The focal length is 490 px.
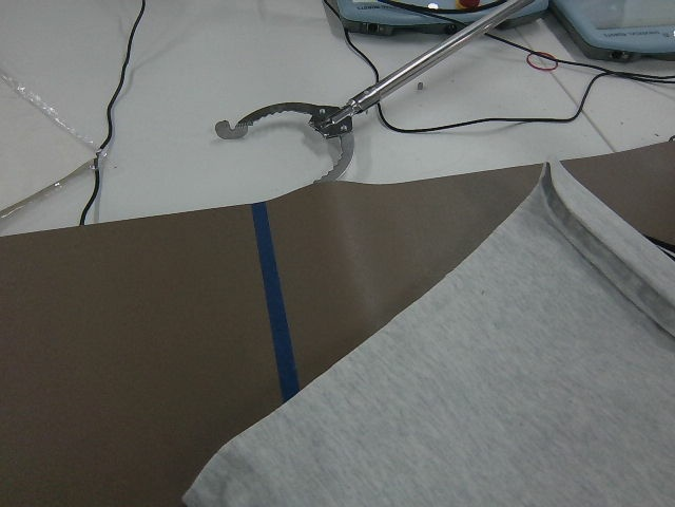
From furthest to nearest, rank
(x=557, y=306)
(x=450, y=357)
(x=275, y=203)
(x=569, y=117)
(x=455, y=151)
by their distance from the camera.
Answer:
1. (x=569, y=117)
2. (x=455, y=151)
3. (x=275, y=203)
4. (x=557, y=306)
5. (x=450, y=357)

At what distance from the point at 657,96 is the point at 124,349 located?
2.210ft

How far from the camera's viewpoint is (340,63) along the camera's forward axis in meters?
0.63

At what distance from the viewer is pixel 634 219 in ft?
1.17

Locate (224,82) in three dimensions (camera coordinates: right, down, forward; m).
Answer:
(-0.139, -0.212, 0.600)

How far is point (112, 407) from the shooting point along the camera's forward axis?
25.8 cm

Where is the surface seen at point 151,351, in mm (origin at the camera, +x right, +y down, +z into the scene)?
(-106, 54, 278)

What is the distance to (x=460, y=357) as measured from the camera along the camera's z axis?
0.897ft

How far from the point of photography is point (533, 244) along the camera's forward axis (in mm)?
317

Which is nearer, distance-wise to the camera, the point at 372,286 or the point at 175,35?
the point at 372,286

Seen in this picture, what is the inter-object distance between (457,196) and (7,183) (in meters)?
0.43

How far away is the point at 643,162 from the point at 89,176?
0.51 m

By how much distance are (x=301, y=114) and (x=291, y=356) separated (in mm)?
363

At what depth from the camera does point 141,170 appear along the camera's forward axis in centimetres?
50.6

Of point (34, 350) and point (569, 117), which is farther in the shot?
point (569, 117)

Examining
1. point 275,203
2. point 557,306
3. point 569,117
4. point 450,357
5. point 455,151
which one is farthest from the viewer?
point 569,117

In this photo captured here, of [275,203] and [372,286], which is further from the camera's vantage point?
[275,203]

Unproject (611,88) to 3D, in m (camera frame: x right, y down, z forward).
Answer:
(0.349, -0.215, 0.624)

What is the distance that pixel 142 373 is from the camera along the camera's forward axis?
27.0 cm

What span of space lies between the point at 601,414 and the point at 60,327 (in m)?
0.31

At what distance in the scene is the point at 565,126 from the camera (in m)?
0.58

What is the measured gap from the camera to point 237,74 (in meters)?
0.61

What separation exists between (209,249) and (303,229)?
63 mm
